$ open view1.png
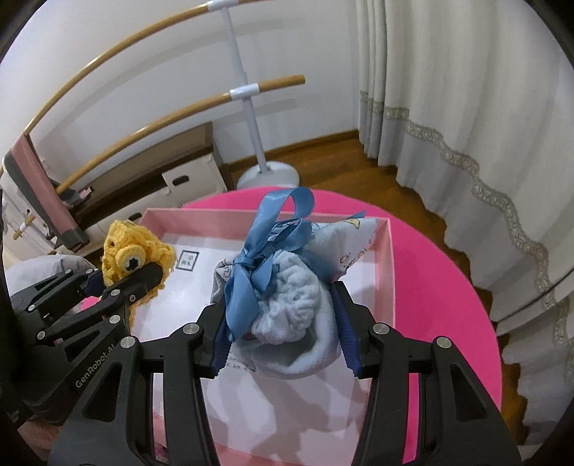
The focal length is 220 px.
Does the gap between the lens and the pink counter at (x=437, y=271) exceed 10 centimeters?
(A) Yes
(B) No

A

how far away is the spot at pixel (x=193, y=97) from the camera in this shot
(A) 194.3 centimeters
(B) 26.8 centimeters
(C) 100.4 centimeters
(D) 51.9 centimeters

C

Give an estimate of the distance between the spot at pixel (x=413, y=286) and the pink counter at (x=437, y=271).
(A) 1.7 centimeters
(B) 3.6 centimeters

B

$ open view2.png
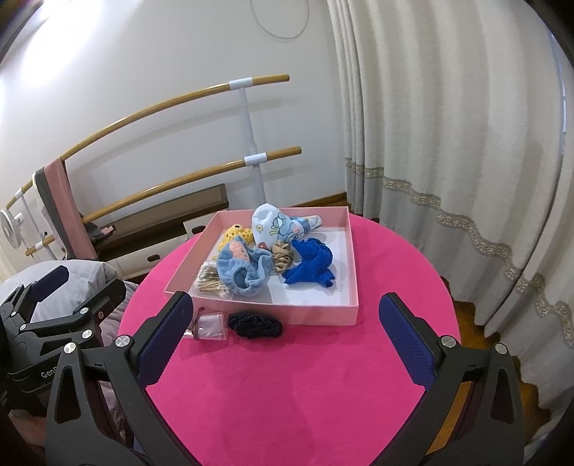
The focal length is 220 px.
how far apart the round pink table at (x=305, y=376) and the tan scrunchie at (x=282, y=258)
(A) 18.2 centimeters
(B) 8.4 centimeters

A

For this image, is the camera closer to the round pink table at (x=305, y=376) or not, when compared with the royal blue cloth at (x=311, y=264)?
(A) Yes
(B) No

A

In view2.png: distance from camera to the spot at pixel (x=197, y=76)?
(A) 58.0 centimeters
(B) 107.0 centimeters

B

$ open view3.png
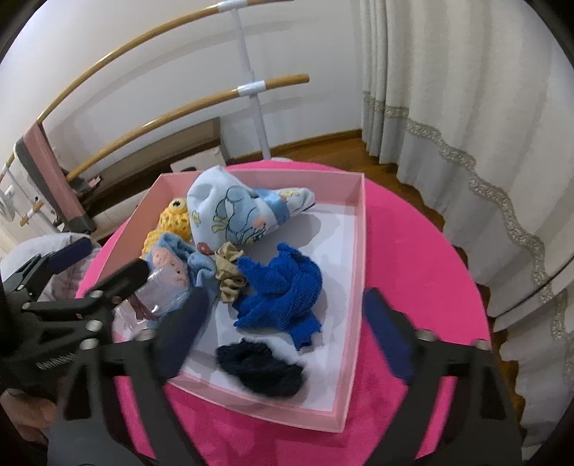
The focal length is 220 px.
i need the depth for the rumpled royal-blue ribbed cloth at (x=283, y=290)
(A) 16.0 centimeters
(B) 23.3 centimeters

A

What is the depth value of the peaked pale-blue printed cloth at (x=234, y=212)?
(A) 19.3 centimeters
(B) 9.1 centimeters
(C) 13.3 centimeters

A

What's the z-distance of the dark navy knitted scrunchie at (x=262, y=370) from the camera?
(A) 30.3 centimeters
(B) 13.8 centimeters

B

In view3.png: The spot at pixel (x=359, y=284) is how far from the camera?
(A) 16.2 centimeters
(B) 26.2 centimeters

A

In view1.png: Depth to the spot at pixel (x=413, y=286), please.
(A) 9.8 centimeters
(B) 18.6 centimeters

B

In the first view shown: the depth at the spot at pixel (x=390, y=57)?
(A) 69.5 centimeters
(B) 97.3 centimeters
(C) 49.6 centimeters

A

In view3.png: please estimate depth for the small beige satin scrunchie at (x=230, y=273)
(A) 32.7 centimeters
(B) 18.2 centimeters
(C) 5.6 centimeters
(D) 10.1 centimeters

B

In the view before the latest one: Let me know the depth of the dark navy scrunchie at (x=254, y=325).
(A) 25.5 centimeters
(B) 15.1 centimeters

A

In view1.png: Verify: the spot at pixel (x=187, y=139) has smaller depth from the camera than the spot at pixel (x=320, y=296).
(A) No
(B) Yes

A

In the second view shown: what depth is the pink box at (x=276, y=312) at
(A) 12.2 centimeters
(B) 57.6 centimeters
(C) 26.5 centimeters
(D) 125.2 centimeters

C

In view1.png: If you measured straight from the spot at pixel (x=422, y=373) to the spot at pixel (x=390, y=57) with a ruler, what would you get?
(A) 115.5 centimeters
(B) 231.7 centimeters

A

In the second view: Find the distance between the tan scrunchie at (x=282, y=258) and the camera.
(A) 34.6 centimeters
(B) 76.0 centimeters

A

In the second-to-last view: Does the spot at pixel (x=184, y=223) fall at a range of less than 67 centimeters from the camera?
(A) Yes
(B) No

B

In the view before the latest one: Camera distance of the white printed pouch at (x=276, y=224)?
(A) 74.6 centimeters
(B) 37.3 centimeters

B

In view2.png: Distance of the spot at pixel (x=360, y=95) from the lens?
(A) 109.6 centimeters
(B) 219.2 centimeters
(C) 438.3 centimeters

A

